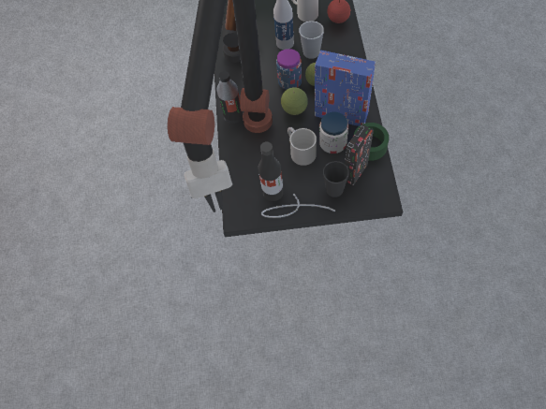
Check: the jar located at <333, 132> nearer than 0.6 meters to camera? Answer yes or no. No.
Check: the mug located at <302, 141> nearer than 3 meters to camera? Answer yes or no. Yes.
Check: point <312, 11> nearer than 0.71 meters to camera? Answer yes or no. No.
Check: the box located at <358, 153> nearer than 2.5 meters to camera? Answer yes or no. Yes.
